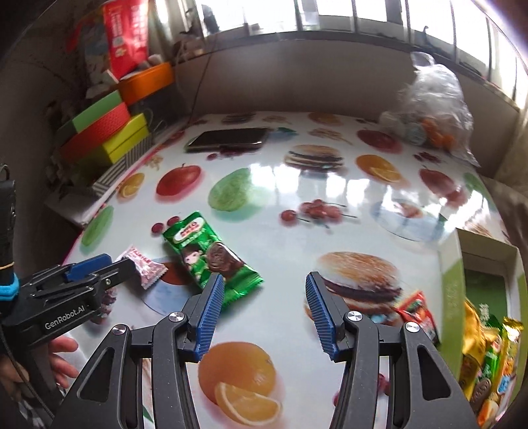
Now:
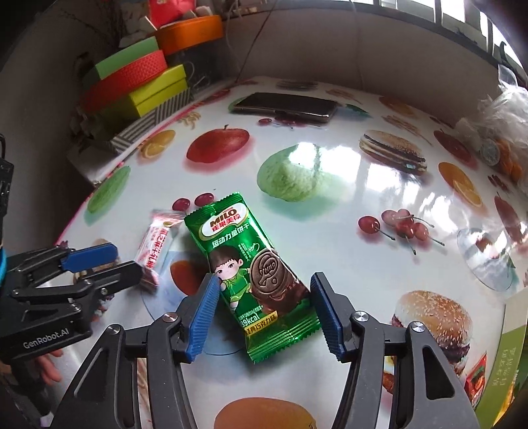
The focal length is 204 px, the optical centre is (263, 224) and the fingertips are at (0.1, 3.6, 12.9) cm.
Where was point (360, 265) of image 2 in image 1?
[282, 243]
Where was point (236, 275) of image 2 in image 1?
[198, 260]
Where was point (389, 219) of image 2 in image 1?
[305, 209]
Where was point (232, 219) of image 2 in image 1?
[194, 228]
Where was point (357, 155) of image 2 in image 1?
[281, 169]
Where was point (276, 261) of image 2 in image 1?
[222, 248]
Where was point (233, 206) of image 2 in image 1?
[194, 220]
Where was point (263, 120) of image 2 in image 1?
[211, 155]
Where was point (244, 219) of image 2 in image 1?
[202, 226]
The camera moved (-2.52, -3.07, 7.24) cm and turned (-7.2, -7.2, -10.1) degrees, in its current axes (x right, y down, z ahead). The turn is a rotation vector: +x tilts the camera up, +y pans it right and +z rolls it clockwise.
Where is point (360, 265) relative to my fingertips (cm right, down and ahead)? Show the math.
Match in image 1: (282, 243)
Lens distortion: too large to triangulate
Depth: about 13.2 cm
Right of the camera: about 6.9 cm
Down from the camera: about 2.9 cm
Offset = (right, down, depth) - fingertips = (6.9, 2.9, 13.2) - (0.1, 3.6, 12.9) = (6.8, -0.7, 0.3) cm
Is that point where the fingertips would close? no
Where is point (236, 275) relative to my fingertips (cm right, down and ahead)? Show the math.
Match in image 1: (198, 260)
Lens distortion: small
With the camera's turn undone = (198, 260) rotated by (7.2, 7.2, 10.1) degrees = (223, 224)
Parallax in y = 224 - 275 = -51 px
Pixels from centre = 224 - 224 = 0 px
Depth = (focal length * move down - pixels from centre * move ahead) / parallax = (204 * (-3.07) - 0 * 7.24) / (-51) = (-626.28 - 0) / (-51) = -626.28 / (-51) = 12.3 cm
Right of the camera = (x - centre x) * depth / focal length = (236 - 263) * 12.3 / 204 = -1.6 cm
Down from the camera = (y - centre y) * depth / focal length = (275 - 224) * 12.3 / 204 = 3.1 cm
Offset = (right, down, depth) - fingertips = (-1.6, 3.1, 12.3) - (0.1, 3.6, 12.9) = (-1.7, -0.5, -0.6) cm
Is that point where the fingertips would close? yes
